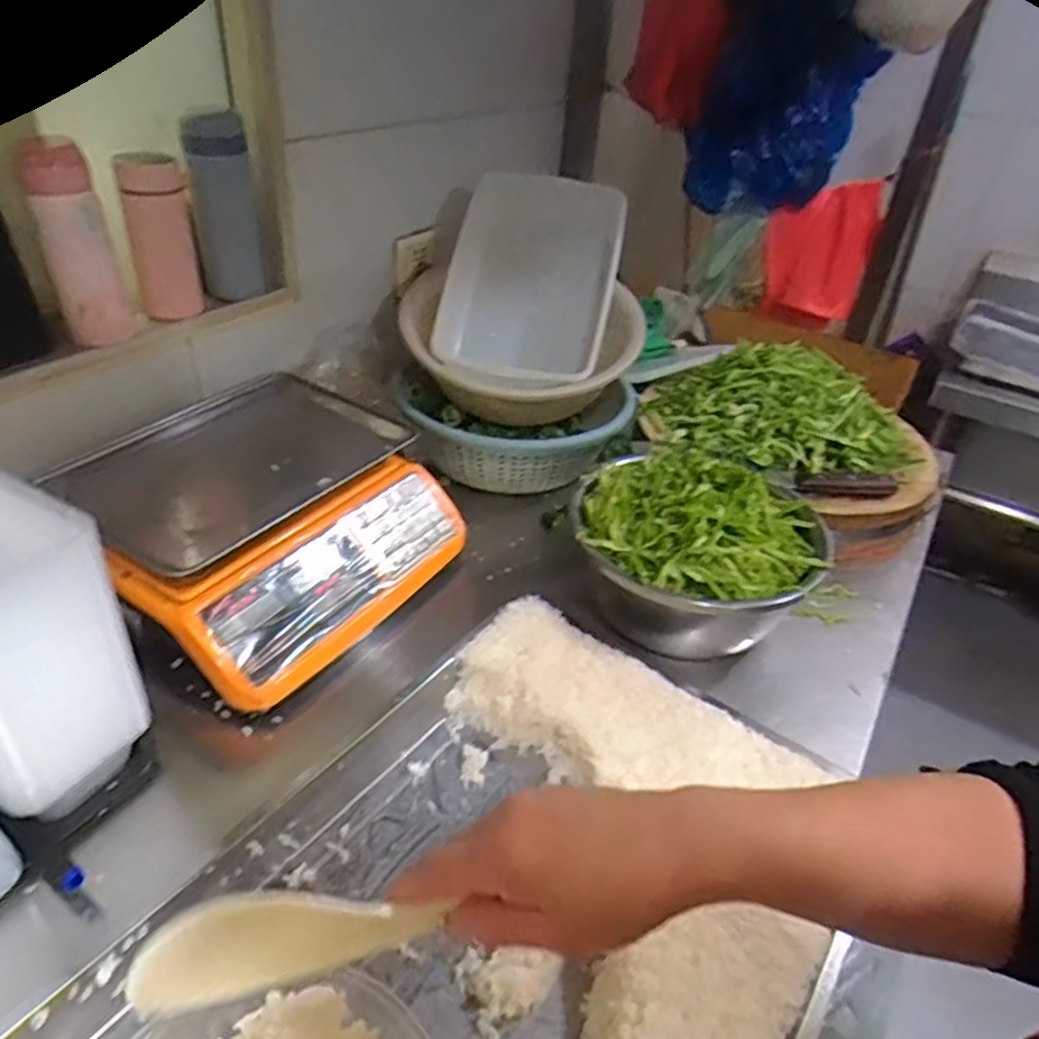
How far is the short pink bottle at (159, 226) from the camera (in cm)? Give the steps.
Edge pixels: (145, 151), (179, 321)
Physical size ≈ 18.8 cm
Size in the image = √((179 - 145)² + (321 - 151)²) = 173 px
Focal length ≈ 740 px
Distance = focal length × physical size / size in the image = 740 × 18.8 / 173 = 80.4 cm
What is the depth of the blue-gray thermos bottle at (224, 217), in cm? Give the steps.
Edge pixels: (209, 108), (241, 300)
Physical size ≈ 22.4 cm
Size in the image = √((241 - 209)² + (300 - 108)²) = 195 px
Distance = focal length × physical size / size in the image = 740 × 22.4 / 195 = 85.0 cm
